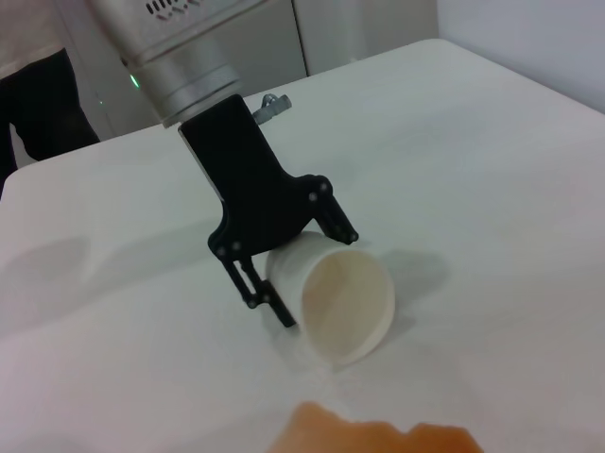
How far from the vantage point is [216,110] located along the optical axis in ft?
1.059

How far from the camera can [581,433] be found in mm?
313

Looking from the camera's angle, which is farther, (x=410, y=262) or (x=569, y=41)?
(x=569, y=41)

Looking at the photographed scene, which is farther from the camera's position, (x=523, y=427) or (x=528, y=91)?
(x=528, y=91)

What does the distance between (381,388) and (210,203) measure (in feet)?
0.926

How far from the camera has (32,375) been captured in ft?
1.376

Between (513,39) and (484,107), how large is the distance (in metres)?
0.113

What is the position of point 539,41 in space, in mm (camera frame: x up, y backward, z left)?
(206, -638, -254)

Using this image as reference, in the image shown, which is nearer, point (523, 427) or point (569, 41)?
point (523, 427)

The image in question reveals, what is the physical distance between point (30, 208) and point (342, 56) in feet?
2.512

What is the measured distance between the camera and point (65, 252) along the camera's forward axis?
54.2 cm

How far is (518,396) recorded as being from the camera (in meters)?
0.338

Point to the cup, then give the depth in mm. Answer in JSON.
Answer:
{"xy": [345, 307], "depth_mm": 389}

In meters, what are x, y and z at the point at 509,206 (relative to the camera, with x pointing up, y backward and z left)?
(0.018, -0.482, -0.167)

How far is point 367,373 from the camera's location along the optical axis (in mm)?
369

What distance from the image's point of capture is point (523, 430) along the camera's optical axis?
0.320m

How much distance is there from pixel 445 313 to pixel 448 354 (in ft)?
0.118

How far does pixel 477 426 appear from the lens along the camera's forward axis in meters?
0.327
